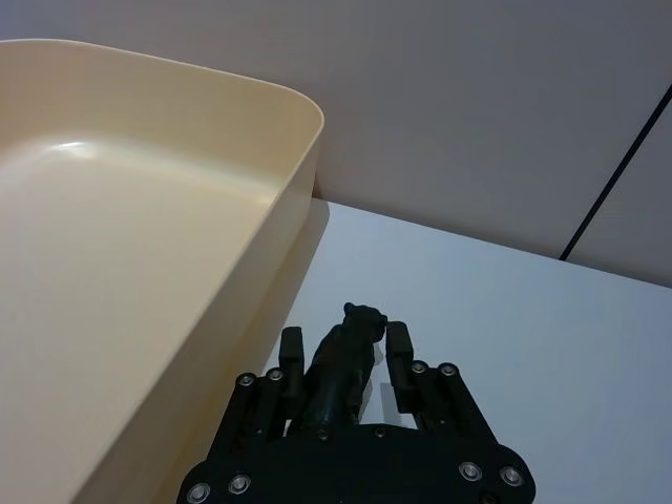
From the viewpoint of this photo, the black toy seen at (340, 373) is 15.3 cm away.
In camera coordinates, the point at (275, 146) has a depth of 30.1 cm.
The point at (246, 471) sits 10.3 cm from the camera.
The 3D distance between the black toy seen at (340, 373) and the point at (127, 75) comes to 26.8 cm.
The photo places the point at (253, 226) at a depth of 29.6 cm.
The actual distance between the point at (433, 380) and the point at (275, 146) is close to 21.2 cm.
The depth of the point at (433, 380) is 14.8 cm.
Between the point at (127, 75) and the point at (632, 477), the lens is nearest to the point at (632, 477).
